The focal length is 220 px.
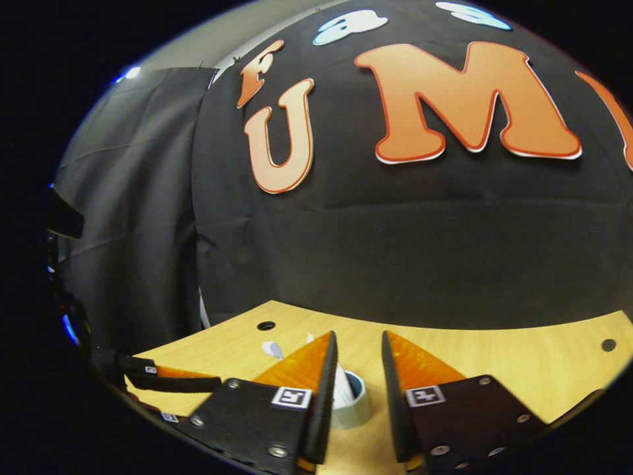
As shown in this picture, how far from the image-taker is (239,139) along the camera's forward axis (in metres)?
0.58

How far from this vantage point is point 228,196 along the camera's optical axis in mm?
653

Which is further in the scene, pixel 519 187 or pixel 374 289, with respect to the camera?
pixel 374 289

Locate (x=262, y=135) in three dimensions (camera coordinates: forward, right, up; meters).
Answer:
(0.506, -0.162, 0.314)

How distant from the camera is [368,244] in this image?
382 mm

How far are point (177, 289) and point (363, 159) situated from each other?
78.7 cm

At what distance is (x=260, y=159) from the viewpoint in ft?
1.74

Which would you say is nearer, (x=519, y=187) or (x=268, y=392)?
(x=268, y=392)

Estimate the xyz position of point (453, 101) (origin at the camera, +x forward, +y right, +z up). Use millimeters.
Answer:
(202, 189, 239)

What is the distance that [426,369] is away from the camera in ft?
0.25

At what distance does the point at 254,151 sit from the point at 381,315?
0.58 metres

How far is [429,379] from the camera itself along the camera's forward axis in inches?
2.62

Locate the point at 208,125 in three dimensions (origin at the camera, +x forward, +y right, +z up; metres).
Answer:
(0.640, -0.457, 0.496)

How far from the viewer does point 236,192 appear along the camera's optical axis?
639 mm

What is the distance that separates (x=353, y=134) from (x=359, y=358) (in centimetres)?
45.8

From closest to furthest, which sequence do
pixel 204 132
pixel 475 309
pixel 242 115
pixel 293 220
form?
pixel 475 309
pixel 293 220
pixel 242 115
pixel 204 132

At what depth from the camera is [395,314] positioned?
1.264 ft

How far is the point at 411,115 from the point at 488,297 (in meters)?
0.37

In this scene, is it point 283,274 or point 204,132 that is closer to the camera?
point 283,274

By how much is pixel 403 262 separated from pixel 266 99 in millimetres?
600

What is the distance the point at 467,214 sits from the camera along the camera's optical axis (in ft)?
0.82

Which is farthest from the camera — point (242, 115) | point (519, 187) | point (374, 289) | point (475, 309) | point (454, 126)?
point (242, 115)

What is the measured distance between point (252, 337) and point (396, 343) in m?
0.44
